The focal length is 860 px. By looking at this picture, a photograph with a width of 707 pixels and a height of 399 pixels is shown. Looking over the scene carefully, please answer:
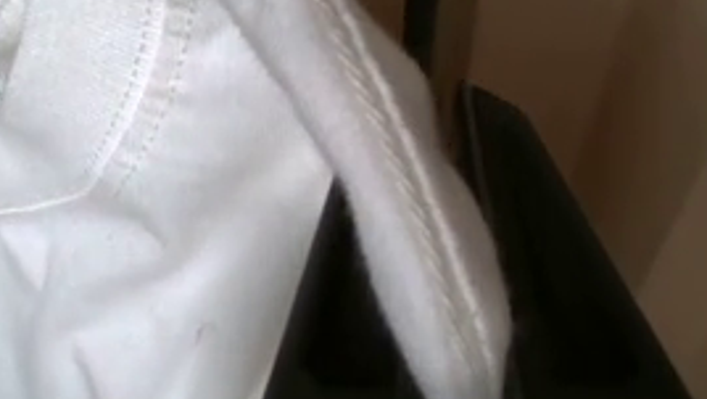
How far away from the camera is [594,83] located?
0.79 metres

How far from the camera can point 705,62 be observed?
70.7cm

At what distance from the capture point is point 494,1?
0.76 meters

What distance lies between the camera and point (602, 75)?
2.542 ft

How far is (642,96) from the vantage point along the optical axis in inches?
30.09

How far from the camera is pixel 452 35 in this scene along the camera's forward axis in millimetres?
817

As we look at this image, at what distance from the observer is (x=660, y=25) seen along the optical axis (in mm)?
703

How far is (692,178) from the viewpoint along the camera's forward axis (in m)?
0.80
